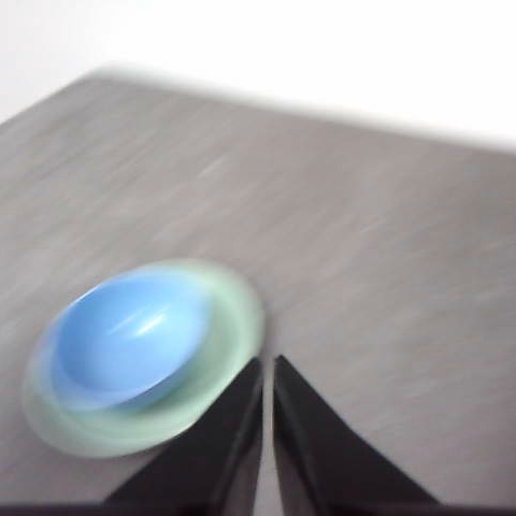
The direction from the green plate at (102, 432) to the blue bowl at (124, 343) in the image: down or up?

up

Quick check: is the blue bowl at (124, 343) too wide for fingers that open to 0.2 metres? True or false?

false

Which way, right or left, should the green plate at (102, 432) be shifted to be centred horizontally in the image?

right

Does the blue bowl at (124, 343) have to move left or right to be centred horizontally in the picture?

right

